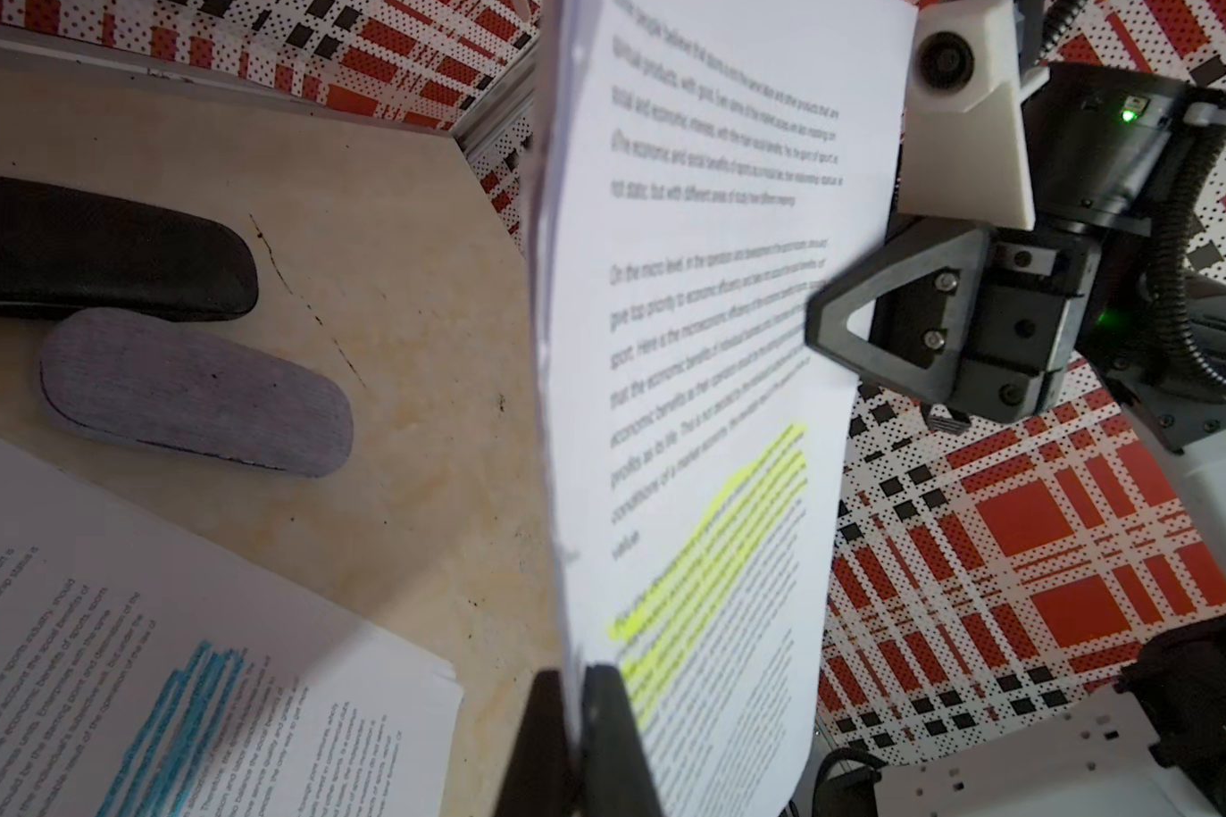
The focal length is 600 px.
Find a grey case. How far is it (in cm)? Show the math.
Location: (147, 382)
Edges: (186, 452), (206, 334)
Size in the image = sqrt((206 - 186)^2 + (452 - 334)^2) = 120 px
Physical size ≈ 6.1 cm
Distance from the camera = focal length * physical size / size in the image = 600 * 6.1 / 120 = 30.5 cm
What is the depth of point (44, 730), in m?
0.238
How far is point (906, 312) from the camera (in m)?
0.230
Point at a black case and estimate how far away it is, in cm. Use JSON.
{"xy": [17, 248], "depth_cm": 28.2}
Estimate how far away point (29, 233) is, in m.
0.287
